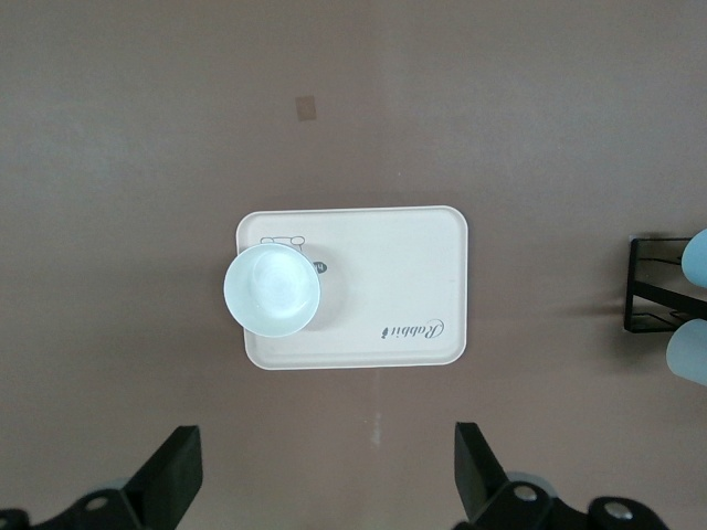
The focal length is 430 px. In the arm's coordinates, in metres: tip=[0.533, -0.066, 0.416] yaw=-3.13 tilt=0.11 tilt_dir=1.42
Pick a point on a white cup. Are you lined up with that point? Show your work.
White cup: at (271, 284)
Spot straight below the gripper: (354, 254)
Offset right in the image ≈ -0.111 m
Offset up in the image ≈ -0.036 m
Image right, in the arm's axes = (cos(yaw), sin(yaw)) = (cos(-3.13), sin(-3.13)) = (-1.000, -0.012)
Image up, in the arm's axes = (-sin(yaw), cos(yaw)) = (0.012, -1.000)
Move = offset right × image right + offset up × image up = -0.111 × (-1.000, -0.012) + (-0.036) × (0.012, -1.000) = (0.111, 0.037) m
Goal = tip + move = (0.533, -0.066) + (0.111, 0.037) = (0.644, -0.029) m
Length of the move = √(0.111² + 0.037²) = 0.117 m
Lined up (within 0.02 m)? 0.117 ≥ 0.02, so no
